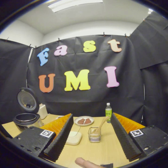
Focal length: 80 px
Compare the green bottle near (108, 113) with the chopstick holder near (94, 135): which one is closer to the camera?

The chopstick holder

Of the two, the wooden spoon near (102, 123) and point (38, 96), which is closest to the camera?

The wooden spoon near (102, 123)

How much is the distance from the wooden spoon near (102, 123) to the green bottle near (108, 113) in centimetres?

Roughly 24.4 cm

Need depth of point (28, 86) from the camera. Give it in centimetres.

Roughly 104.2 cm

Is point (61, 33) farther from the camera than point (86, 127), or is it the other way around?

Point (61, 33)

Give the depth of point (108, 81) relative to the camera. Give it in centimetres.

Roughly 90.3 cm

